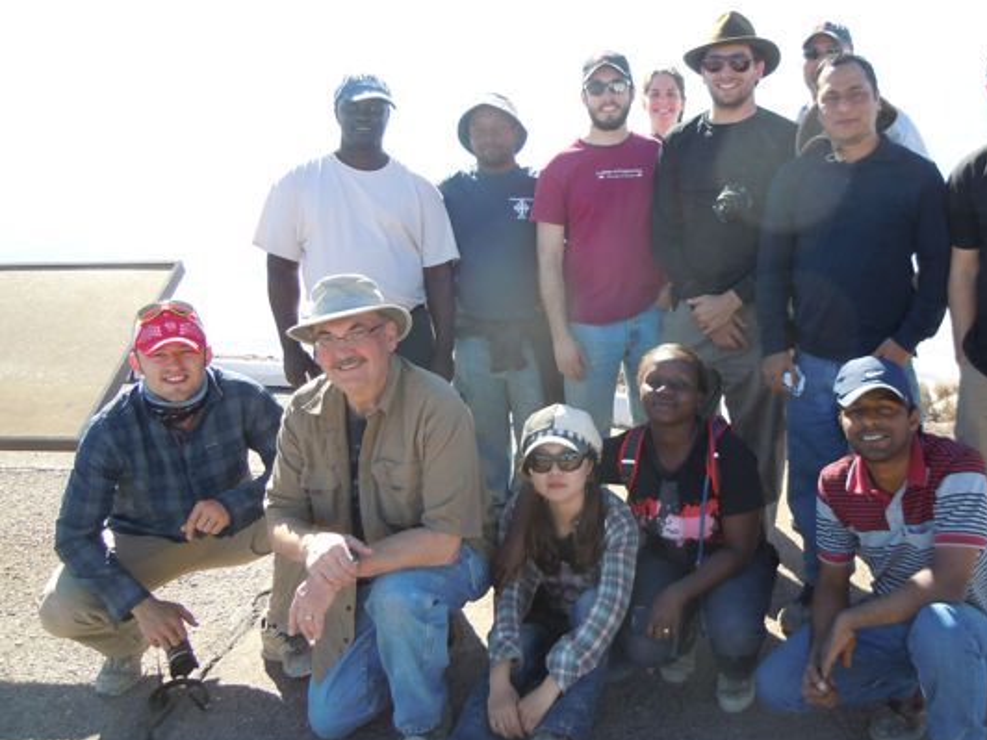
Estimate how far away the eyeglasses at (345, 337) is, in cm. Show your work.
Edge pixels: (314, 342), (383, 329)
Physical size ≈ 18.1 cm
Size in the image = √((383 - 314)² + (342 - 329)²) = 70 px
Focal length ≈ 1030 px
Distance from the camera = focal length × physical size / size in the image = 1030 × 18.1 / 70 = 266.3 cm
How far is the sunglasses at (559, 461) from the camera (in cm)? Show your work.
Edge pixels: (524, 462), (586, 459)
Physical size ≈ 15.8 cm
Size in the image = √((586 - 524)² + (462 - 459)²) = 62 px
Distance from the camera = focal length × physical size / size in the image = 1030 × 15.8 / 62 = 262.5 cm
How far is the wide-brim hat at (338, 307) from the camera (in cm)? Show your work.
Edge pixels: (287, 330), (411, 323)
Physical size ≈ 30.9 cm
Size in the image = √((411 - 287)² + (330 - 323)²) = 124 px
Distance from the camera = focal length × physical size / size in the image = 1030 × 30.9 / 124 = 256.7 cm
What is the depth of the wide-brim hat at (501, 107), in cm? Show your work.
Edge pixels: (456, 128), (527, 128)
Physical size ≈ 23.8 cm
Size in the image = 527 - 456 = 71 px
Distance from the camera = focal length × physical size / size in the image = 1030 × 23.8 / 71 = 345.3 cm
